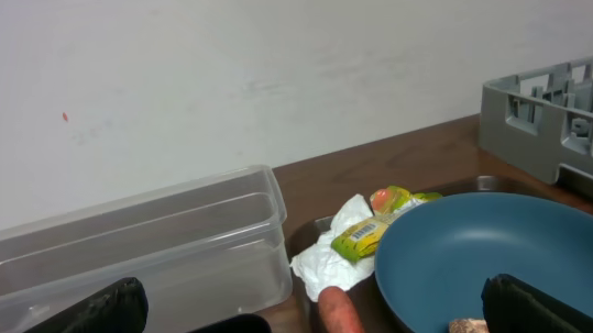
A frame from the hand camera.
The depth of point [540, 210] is 32.4 centimeters.
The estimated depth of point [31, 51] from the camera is 50.0 centimeters.
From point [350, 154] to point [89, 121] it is 41.5 centimeters.
